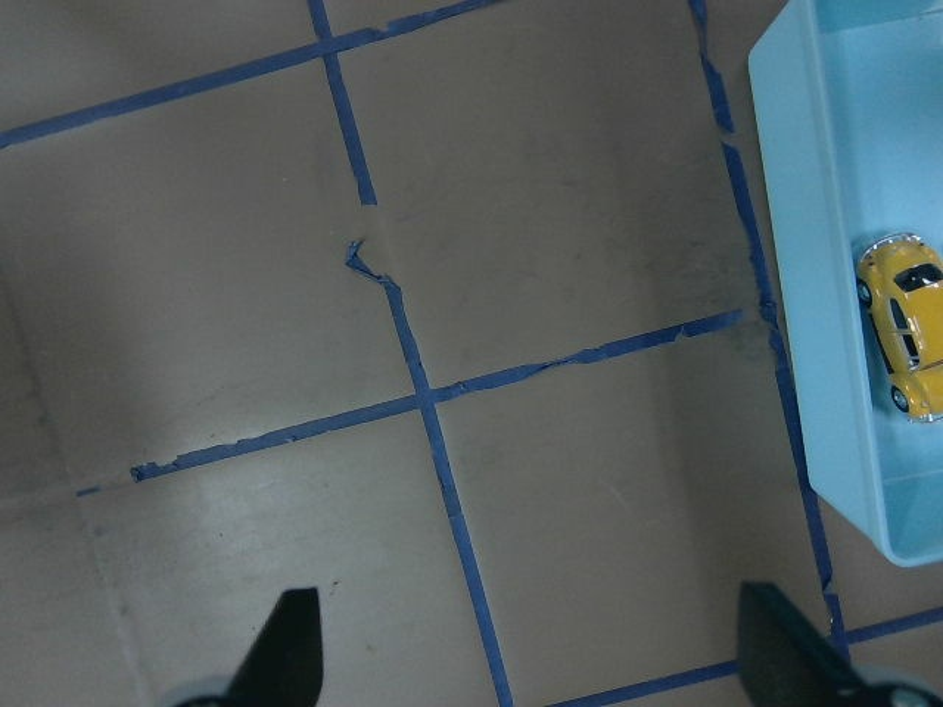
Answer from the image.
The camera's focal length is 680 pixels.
[request] Along the gripper's pointing direction, how far is the fingertip plane from the yellow beetle car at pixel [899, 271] (centimetres)? Digits only.
[reply] 26.9
[request] How much reach is still needed along the approach axis to get level with the light blue bin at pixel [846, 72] (centimetres)? Digits only.
[reply] 29.8
[request] Which way must you shift to be aligned with the light blue bin: left or right?
[reply] right
[request] gripper has to go left to reach the yellow beetle car?
[reply] no
